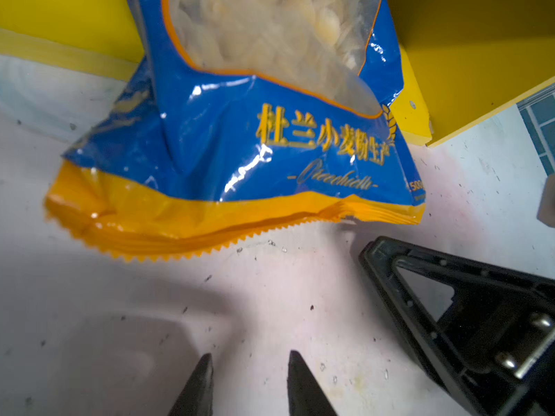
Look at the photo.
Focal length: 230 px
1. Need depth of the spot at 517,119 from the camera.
0.562 m.
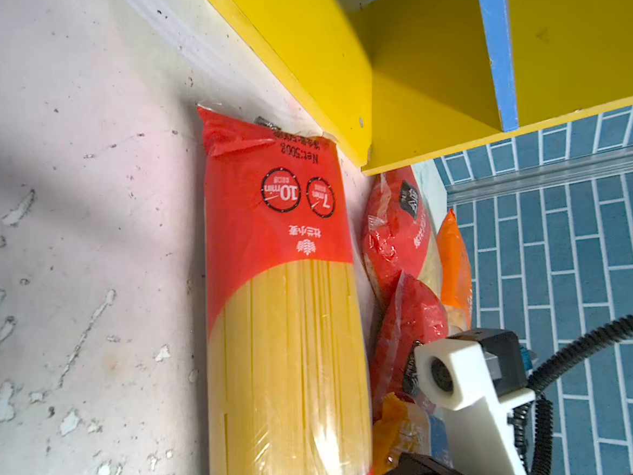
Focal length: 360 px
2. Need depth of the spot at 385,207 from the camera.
0.392 m.
